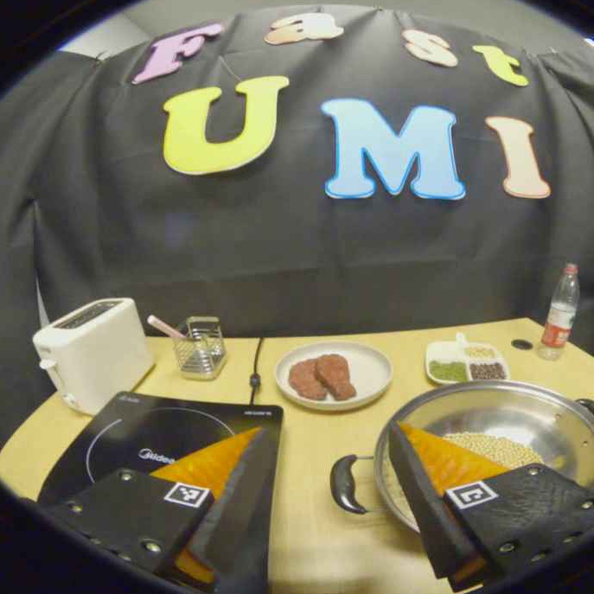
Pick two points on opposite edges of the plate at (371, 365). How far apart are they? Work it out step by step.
True span ≈ 21.7 cm
Opposite edges: (275, 376), (392, 376)
Span in pixels = 392 - 275 = 117 px
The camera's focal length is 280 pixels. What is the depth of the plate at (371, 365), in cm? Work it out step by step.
Depth = focal length * true span / span in pixels = 280 * 21.7 / 117 = 51.9 cm
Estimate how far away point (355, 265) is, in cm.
66.8
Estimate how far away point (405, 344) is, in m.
0.629
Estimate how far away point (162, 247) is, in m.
0.609
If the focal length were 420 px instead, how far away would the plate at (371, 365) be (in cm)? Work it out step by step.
Depth = focal length * true span / span in pixels = 420 * 21.7 / 117 = 77.9 cm
